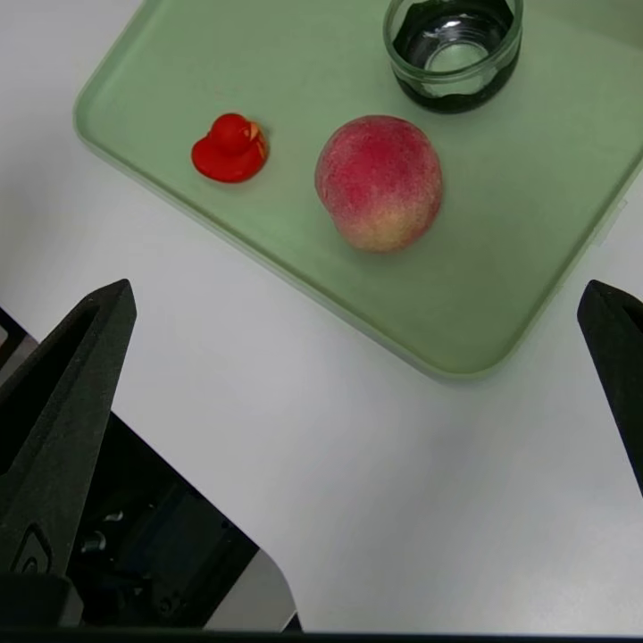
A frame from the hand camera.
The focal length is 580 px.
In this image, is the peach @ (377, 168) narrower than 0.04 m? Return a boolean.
False
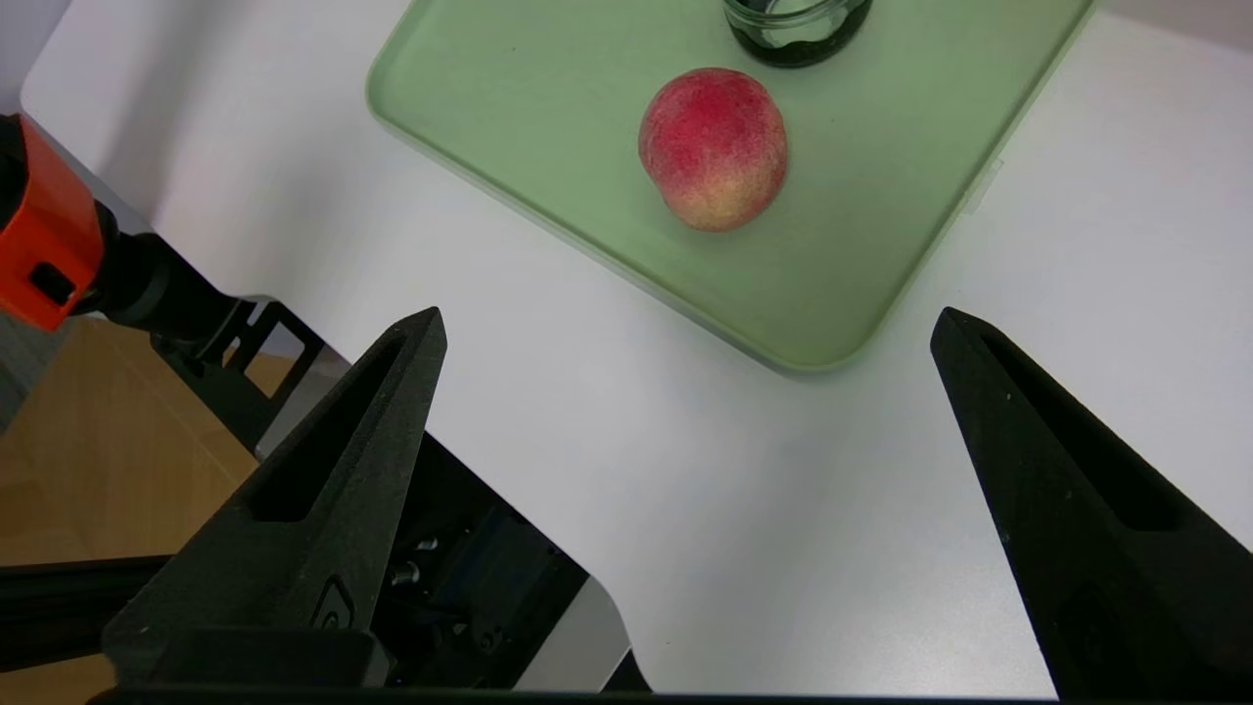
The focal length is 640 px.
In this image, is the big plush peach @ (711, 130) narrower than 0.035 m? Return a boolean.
False
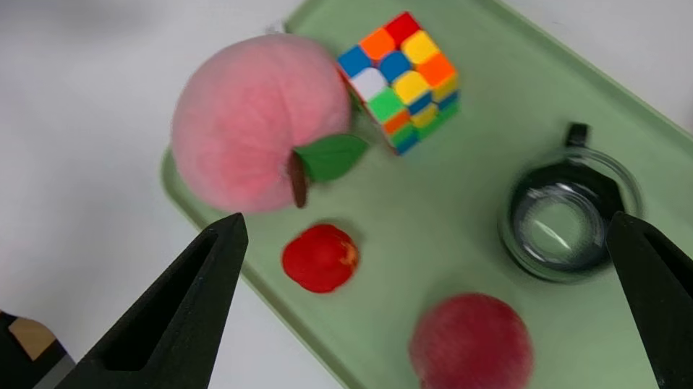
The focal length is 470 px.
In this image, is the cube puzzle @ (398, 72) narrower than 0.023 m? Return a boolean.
False
